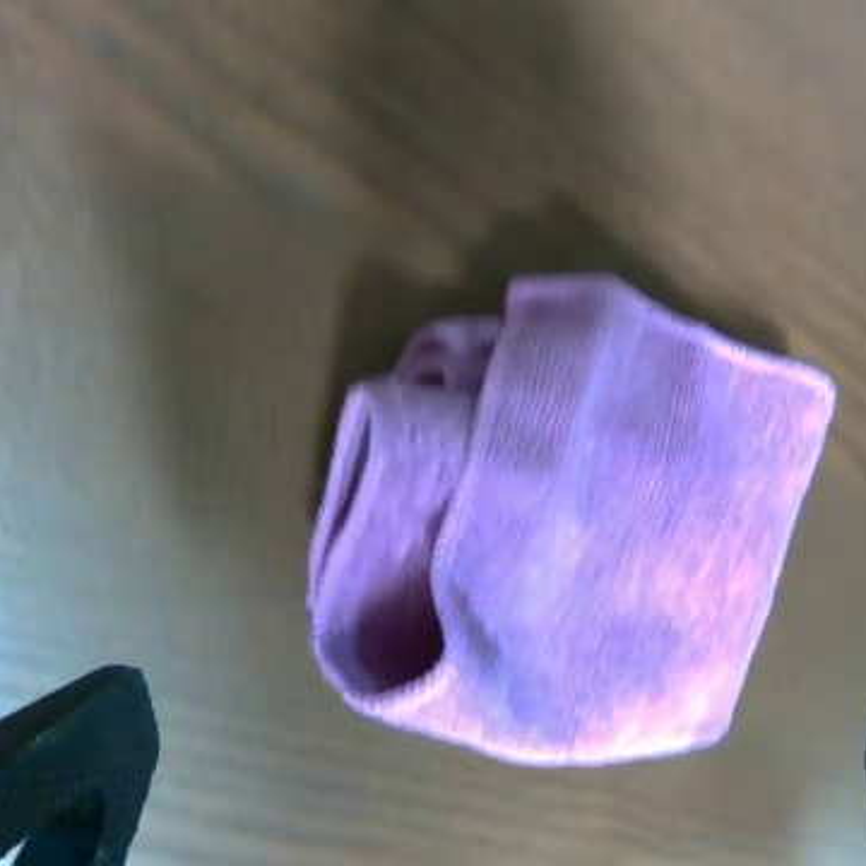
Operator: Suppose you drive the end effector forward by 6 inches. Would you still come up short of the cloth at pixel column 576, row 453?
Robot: no
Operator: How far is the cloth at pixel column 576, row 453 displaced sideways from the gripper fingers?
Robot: About 19 millimetres right, I think.
